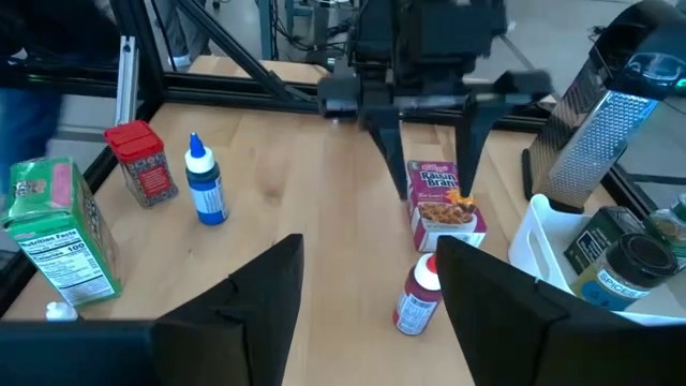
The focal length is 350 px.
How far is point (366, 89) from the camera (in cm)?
26.8
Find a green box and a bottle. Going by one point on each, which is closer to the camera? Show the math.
Green box: at (54, 223), depth ≈ 25.9 cm
Bottle: at (204, 176), depth ≈ 36.1 cm
Comparison: 25.9 < 36.1
Closer to the camera: green box
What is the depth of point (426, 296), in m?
0.288
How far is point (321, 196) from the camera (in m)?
0.464
